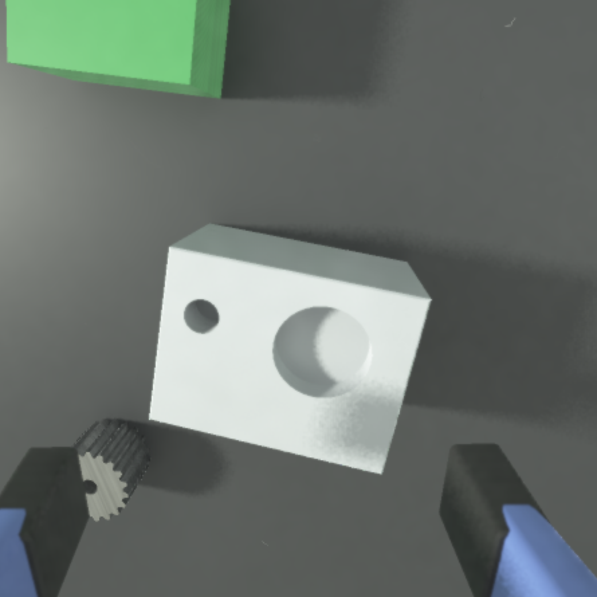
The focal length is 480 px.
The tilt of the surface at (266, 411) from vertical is 90 deg.
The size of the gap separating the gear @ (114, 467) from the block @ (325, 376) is 4 centimetres.
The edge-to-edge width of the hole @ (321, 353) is 3 centimetres.
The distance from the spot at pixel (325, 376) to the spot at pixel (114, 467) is 9 centimetres.
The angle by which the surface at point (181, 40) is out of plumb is 90 deg.
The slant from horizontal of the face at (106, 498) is 0 deg.
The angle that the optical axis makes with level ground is 72 deg.
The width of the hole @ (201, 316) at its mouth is 1 centimetre.
